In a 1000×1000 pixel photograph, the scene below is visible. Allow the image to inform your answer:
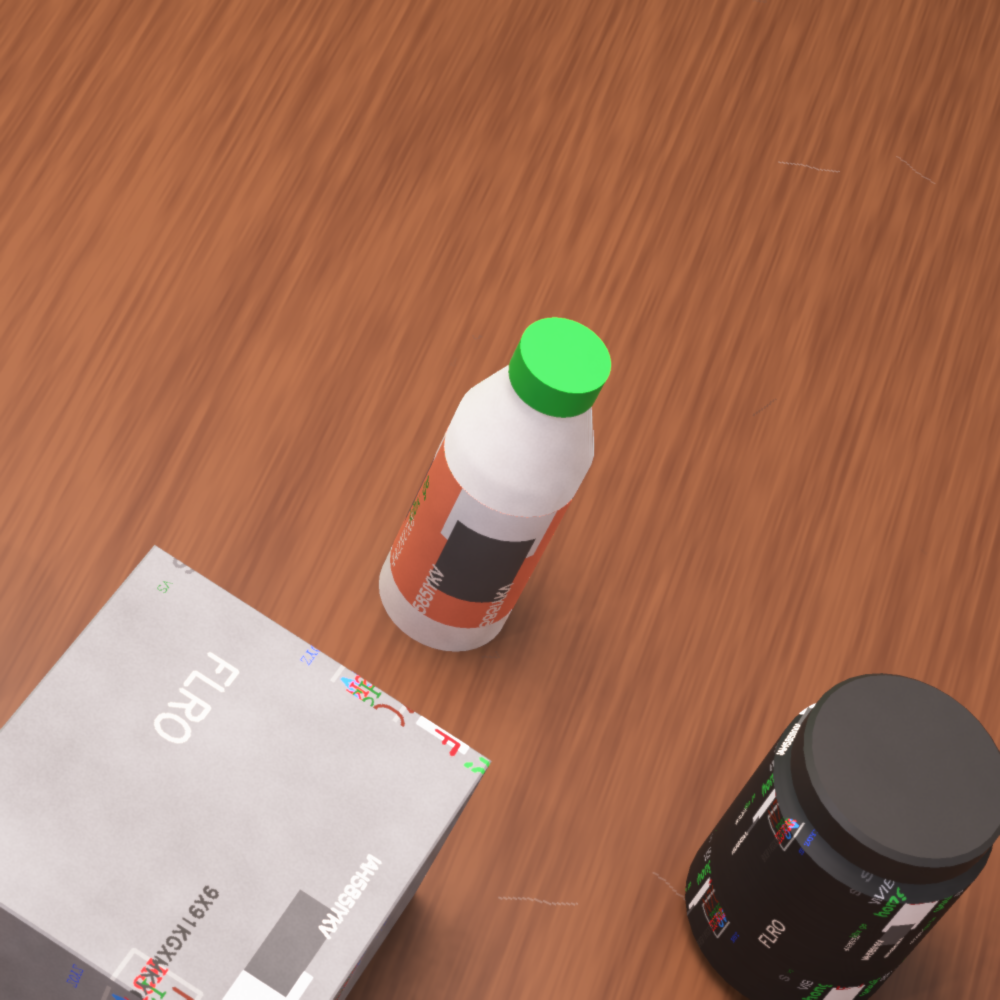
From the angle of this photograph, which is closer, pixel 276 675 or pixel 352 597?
pixel 276 675

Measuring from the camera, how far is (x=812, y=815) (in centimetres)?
89.3

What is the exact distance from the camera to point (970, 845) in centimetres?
89.2

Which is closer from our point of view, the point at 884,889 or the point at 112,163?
the point at 884,889

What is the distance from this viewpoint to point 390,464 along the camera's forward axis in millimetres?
1049

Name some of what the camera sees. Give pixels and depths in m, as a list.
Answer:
- jar [847, 842]: 0.887 m

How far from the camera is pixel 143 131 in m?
1.108

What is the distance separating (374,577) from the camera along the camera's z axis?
3.339 feet

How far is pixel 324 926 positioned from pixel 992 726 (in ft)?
1.073

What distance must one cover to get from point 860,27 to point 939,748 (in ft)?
1.503

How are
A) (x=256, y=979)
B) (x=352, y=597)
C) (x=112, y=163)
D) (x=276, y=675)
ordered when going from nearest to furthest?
(x=256, y=979)
(x=276, y=675)
(x=352, y=597)
(x=112, y=163)

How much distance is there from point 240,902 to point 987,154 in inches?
22.36

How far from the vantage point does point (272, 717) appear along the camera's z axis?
86.9cm

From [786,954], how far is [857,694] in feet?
0.290

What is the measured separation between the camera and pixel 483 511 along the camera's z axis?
0.947 m

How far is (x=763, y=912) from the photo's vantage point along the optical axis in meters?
0.926

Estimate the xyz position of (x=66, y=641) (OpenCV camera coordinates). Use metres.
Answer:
(-0.143, 0.047, 0.965)

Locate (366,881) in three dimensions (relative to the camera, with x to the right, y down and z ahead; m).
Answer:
(-0.039, 0.111, 0.846)
